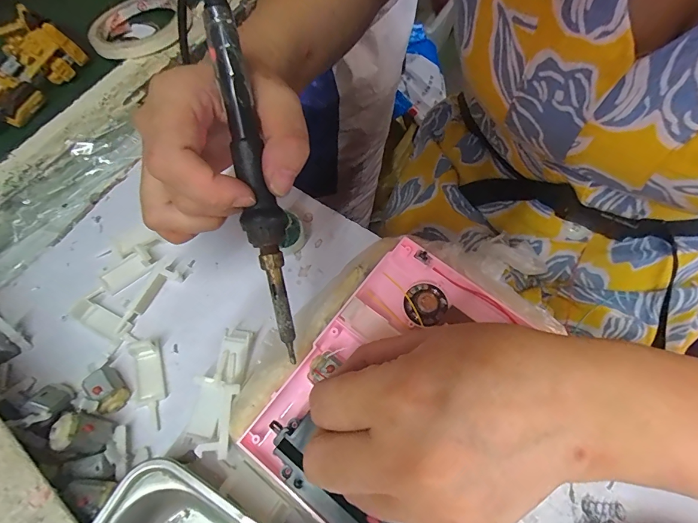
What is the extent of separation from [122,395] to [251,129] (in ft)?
0.633

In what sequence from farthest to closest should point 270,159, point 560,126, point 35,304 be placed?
point 35,304
point 560,126
point 270,159

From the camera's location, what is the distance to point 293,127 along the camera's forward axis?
7.48 inches

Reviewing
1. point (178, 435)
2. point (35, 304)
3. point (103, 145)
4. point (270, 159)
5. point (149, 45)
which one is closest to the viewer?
point (270, 159)

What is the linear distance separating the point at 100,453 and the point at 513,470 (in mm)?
233

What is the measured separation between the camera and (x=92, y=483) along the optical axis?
0.220m

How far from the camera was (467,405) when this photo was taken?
139 millimetres

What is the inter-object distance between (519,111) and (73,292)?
1.098 feet

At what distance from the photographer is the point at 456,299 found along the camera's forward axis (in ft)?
0.855

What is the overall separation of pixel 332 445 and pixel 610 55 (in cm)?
21.8

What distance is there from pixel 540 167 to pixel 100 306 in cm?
35.8

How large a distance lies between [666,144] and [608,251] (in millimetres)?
165

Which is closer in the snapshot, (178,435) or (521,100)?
(521,100)

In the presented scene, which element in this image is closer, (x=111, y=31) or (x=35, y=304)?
(x=35, y=304)

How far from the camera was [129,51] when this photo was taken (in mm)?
366

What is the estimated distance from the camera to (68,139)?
326 millimetres

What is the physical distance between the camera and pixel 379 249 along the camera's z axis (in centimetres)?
26.7

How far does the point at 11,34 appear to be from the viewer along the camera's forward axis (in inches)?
14.20

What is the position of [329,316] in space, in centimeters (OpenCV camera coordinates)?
(-1.2, 3.5, 24.2)

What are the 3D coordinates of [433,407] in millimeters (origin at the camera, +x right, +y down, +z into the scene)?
(30, 51, 136)

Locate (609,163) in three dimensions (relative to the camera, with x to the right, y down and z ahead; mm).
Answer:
(152, -57, 227)

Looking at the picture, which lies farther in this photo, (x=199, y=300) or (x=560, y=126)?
(x=199, y=300)

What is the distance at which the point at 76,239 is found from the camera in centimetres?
31.0
